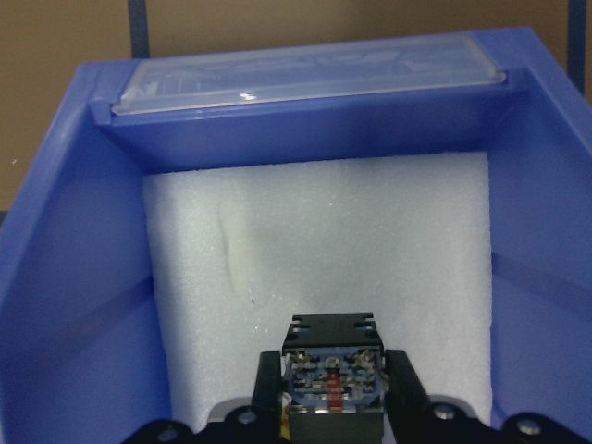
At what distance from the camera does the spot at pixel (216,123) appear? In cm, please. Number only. 18.1
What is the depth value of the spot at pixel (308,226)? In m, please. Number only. 0.216
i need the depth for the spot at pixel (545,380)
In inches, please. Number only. 7.0
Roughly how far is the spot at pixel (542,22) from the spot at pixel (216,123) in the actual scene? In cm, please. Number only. 18.6
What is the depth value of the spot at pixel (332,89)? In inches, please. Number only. 6.9
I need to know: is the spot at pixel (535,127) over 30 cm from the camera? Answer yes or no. No
